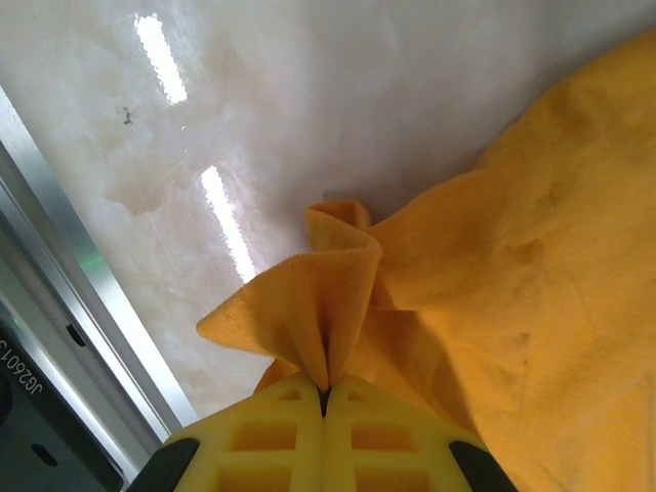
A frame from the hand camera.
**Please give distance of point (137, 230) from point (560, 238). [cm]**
13.1

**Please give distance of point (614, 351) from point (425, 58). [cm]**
11.8

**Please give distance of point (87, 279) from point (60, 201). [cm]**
3.5

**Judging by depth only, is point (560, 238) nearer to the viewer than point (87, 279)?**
Yes

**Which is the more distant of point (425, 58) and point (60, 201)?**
point (60, 201)

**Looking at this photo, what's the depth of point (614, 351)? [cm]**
13.8

